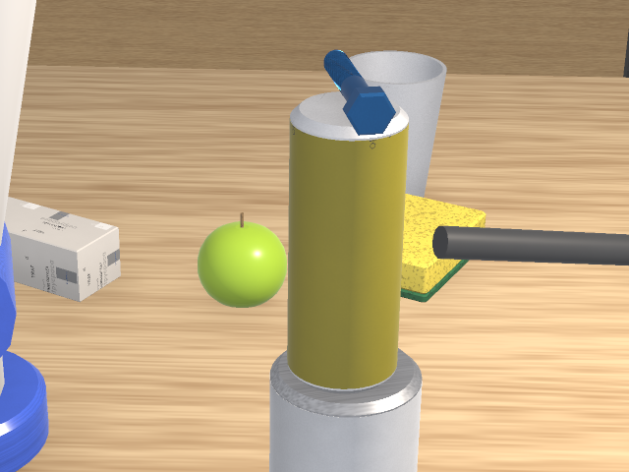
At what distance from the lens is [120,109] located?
4.335 ft

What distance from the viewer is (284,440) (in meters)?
0.682

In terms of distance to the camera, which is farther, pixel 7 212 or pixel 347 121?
pixel 7 212

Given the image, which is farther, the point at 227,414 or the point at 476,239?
the point at 476,239

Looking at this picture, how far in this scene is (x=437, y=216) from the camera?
41.21 inches

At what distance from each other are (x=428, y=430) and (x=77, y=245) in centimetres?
28.3

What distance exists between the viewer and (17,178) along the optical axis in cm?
117.1

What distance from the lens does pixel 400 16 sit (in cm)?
452.4

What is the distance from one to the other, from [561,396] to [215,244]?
0.816 ft

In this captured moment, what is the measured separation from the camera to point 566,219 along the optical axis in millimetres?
1116

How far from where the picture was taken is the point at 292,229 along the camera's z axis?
647 mm

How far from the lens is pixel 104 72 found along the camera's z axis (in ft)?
4.646

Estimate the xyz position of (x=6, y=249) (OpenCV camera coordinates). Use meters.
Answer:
(-0.170, 0.007, 0.788)

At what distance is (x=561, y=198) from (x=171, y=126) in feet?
1.184

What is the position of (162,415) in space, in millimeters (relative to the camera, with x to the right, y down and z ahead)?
(-91, 107, 852)

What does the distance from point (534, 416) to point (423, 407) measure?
0.219 feet

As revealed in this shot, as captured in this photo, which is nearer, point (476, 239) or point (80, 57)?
point (476, 239)
